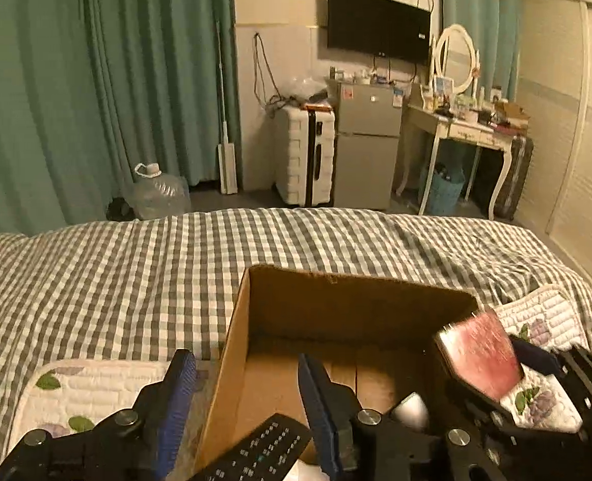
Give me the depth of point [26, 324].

Close to 10.2 inches.

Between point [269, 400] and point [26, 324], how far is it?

Approximately 11.9 inches.

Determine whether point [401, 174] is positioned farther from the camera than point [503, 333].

yes

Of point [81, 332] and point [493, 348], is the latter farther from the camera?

no

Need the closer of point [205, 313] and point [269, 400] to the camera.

Point [269, 400].

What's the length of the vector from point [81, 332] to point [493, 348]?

Around 15.5 inches.

